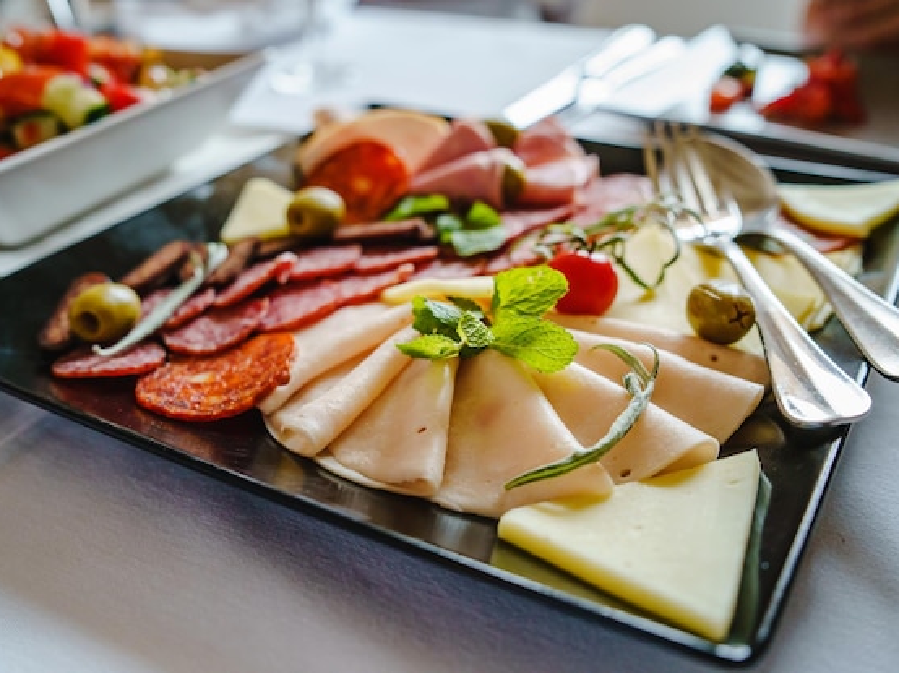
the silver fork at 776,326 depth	19.4 inches.
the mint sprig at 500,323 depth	18.9 inches.
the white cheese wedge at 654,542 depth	15.7 inches.
